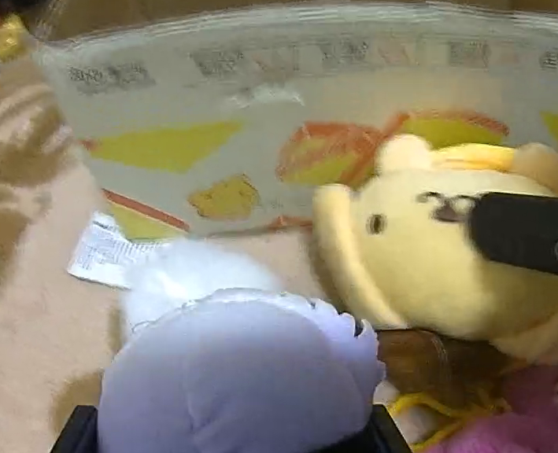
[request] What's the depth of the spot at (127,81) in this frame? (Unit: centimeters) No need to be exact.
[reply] 15 centimeters
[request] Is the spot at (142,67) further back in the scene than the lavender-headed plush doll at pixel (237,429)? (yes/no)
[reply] yes
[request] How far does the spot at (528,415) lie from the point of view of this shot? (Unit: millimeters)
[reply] 136 millimeters
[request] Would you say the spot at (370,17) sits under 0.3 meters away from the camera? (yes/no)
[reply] yes
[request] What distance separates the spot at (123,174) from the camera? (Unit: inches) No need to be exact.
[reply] 7 inches
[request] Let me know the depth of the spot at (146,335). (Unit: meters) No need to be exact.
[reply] 0.10 meters
